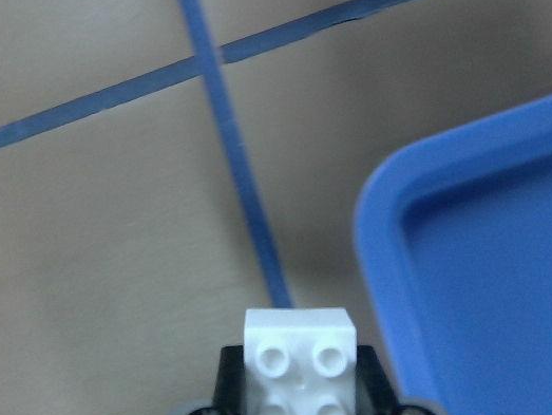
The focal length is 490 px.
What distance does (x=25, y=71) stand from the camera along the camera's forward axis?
0.798ft

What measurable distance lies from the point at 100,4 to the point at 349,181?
0.502 ft

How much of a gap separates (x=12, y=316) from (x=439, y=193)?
0.222m

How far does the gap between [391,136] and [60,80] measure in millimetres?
167

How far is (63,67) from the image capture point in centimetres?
24.2

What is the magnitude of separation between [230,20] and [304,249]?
119mm

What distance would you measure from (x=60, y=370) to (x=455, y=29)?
259mm

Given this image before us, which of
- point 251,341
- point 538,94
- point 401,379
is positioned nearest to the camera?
point 251,341

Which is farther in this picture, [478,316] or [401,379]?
[478,316]

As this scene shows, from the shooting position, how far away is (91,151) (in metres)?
0.244

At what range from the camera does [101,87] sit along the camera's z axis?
0.794 ft

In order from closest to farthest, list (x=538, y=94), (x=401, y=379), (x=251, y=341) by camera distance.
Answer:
(x=251, y=341)
(x=401, y=379)
(x=538, y=94)

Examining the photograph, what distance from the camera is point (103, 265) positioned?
24.6 centimetres

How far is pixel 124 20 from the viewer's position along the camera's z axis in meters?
0.241

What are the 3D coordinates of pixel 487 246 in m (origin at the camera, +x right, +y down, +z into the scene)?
(0.101, 0.019, 0.238)

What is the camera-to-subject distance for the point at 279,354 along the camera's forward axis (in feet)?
0.487

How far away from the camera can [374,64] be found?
238 millimetres

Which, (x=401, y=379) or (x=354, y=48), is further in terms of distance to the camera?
(x=354, y=48)

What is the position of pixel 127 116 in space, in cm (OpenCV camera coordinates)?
(-7.5, -4.6, 24.4)

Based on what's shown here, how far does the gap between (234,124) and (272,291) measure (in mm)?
85

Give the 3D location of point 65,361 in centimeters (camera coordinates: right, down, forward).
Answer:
(-10.6, 7.8, 24.7)

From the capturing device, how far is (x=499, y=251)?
0.238 metres
